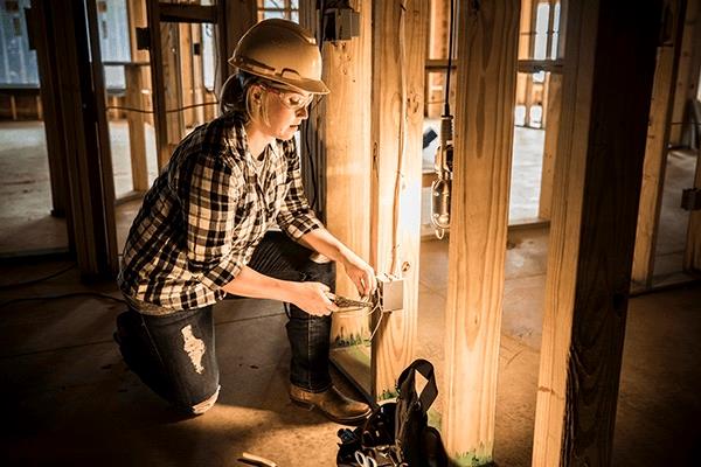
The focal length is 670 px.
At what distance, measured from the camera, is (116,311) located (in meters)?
2.97

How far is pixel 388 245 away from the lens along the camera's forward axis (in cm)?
203

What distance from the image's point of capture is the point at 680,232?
4.25m

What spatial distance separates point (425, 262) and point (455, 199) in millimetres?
2148

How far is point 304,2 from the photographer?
8.04 feet

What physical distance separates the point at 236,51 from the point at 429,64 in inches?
86.3

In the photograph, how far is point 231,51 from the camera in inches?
117

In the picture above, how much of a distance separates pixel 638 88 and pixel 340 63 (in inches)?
49.6

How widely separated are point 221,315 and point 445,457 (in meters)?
1.48

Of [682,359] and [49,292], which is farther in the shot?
[49,292]

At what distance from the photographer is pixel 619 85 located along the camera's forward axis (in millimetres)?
1070

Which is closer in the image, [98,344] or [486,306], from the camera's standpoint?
[486,306]

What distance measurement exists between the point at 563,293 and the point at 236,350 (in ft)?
5.50

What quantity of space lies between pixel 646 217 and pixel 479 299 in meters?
1.88

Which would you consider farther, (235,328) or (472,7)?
(235,328)

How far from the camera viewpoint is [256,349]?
8.59 feet

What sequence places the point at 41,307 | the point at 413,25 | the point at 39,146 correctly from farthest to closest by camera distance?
the point at 39,146, the point at 41,307, the point at 413,25

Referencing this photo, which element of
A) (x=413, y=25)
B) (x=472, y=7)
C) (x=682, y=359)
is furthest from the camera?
(x=682, y=359)

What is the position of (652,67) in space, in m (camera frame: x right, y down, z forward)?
(0.49, -0.27, 1.08)

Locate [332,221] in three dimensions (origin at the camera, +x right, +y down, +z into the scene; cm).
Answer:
(-7, -4, 240)

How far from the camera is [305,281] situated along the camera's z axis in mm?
2051

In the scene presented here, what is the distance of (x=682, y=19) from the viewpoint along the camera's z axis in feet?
9.72

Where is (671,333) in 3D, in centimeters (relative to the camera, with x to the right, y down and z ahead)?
(131, 41, 274)
